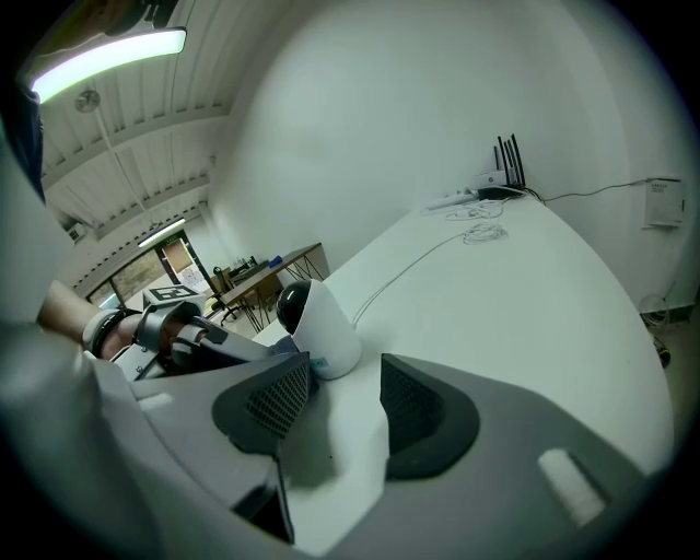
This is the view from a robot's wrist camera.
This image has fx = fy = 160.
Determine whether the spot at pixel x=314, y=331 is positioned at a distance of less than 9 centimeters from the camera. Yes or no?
No
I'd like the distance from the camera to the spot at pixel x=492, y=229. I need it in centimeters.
Maybe 30.3 centimeters.
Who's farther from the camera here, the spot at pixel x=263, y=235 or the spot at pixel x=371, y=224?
The spot at pixel x=263, y=235 sits farther back.
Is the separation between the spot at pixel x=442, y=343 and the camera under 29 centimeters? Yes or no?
Yes
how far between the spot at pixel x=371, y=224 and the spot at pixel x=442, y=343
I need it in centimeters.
My estimate is 106.1 centimeters.
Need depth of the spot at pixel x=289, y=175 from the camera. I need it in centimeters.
Somewhere near 125.9 centimeters.
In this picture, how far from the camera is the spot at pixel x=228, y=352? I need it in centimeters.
11.5 centimeters or so.
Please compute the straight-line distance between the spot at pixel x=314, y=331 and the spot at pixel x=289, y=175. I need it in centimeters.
Close to 152.7 centimeters.
